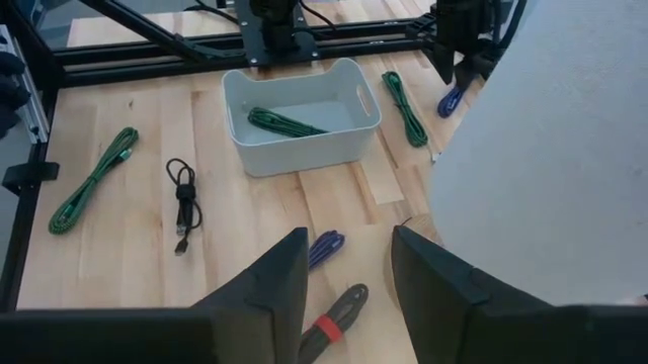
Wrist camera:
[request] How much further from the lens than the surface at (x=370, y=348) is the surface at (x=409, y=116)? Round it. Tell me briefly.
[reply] Looks like 18 centimetres.
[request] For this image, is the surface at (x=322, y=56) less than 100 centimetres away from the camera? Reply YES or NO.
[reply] YES
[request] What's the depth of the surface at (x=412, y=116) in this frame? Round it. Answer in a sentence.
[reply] The camera is 54 centimetres from the surface at (x=412, y=116).
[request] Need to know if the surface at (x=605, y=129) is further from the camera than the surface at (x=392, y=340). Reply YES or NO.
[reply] NO
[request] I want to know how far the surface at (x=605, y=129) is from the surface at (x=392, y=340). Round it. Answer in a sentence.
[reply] I'd say 31 centimetres.
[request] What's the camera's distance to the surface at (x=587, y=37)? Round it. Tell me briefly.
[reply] Around 13 centimetres.
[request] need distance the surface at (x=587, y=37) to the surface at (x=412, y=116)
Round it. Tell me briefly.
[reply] Looks like 42 centimetres.
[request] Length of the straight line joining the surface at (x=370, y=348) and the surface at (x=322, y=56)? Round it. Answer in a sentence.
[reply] It comes to 48 centimetres.
